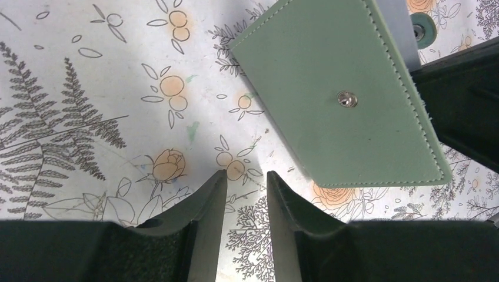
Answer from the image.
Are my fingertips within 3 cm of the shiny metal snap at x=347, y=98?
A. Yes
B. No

B. No

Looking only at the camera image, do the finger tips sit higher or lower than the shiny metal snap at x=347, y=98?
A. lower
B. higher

A. lower

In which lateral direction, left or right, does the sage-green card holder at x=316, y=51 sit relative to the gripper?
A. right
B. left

A. right

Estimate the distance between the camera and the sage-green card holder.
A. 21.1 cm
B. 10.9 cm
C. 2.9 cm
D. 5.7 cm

B. 10.9 cm

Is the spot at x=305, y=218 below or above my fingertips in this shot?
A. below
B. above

A. below

